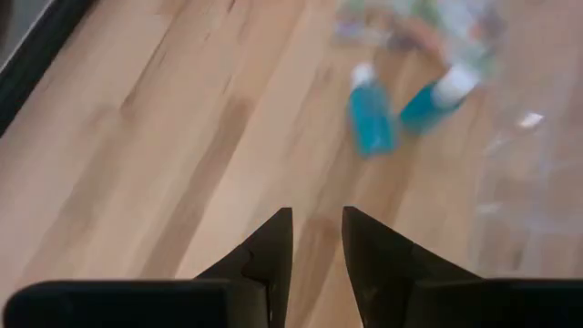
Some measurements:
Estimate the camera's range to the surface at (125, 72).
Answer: It's roughly 0.32 m from the lens.
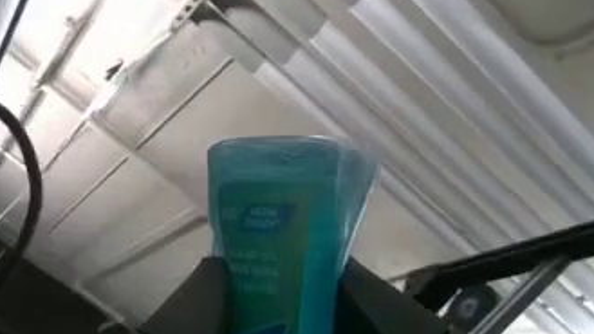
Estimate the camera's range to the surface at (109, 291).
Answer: It's roughly 4.78 m from the lens.
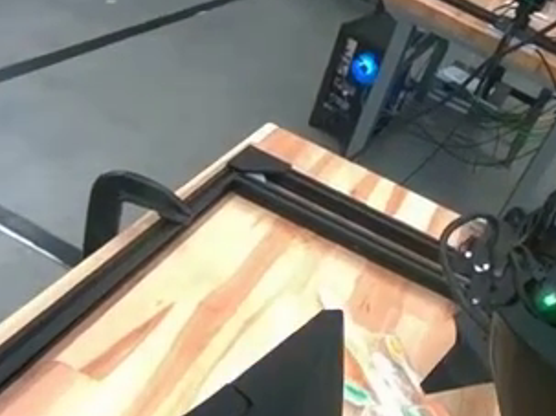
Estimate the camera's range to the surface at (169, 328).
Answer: It's roughly 0.53 m from the lens.
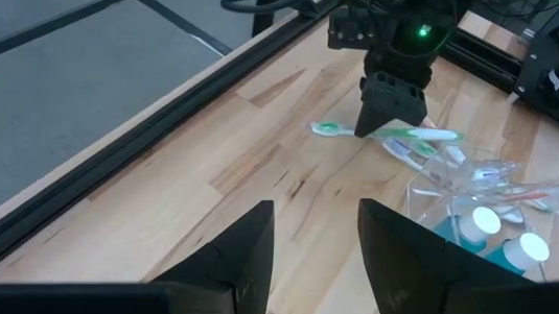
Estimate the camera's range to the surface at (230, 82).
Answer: It's roughly 0.42 m from the lens.
